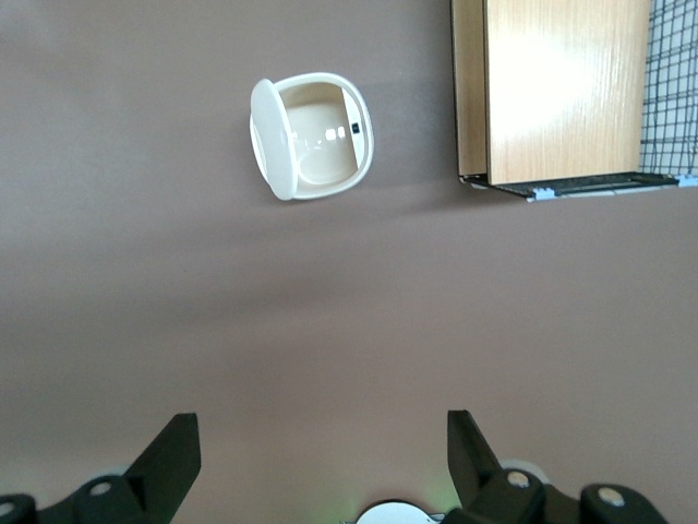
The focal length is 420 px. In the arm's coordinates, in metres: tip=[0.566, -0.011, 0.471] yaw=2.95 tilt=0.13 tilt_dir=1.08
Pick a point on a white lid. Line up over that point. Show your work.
White lid: at (272, 140)
Where the gripper would land: (360, 217)
Error right in the picture ≈ -0.087 m
Error up in the picture ≈ 0.106 m
Picture right, in the arm's axes = (cos(yaw), sin(yaw)) = (cos(2.95), sin(2.95)) = (-0.982, 0.190)
Picture up, in the arm's axes = (-sin(yaw), cos(yaw)) = (-0.190, -0.982)
Move = error right · picture right + error up · picture up = -0.087 · (-0.982, 0.190) + 0.106 · (-0.190, -0.982) = (0.065, -0.121) m
Target = tip + move = (0.566, -0.011) + (0.065, -0.121) = (0.631, -0.132) m
Length of the move = √(0.065² + (-0.121)²) = 0.137 m
Lined up to begin with (within 0.02 m)? 0.137 ≥ 0.02, so no
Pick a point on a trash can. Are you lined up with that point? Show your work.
Trash can: at (311, 138)
Where the gripper would land: (360, 217)
Error right in the picture ≈ -0.060 m
Error up in the picture ≈ 0.112 m
Picture right, in the arm's axes = (cos(yaw), sin(yaw)) = (cos(2.95), sin(2.95)) = (-0.982, 0.190)
Picture up, in the arm's axes = (-sin(yaw), cos(yaw)) = (-0.190, -0.982)
Move = error right · picture right + error up · picture up = -0.060 · (-0.982, 0.190) + 0.112 · (-0.190, -0.982) = (0.038, -0.121) m
Target = tip + move = (0.566, -0.011) + (0.038, -0.121) = (0.604, -0.132) m
Length of the move = √(0.038² + (-0.121)²) = 0.127 m
Lined up (within 0.02 m)? 0.127 ≥ 0.02, so no
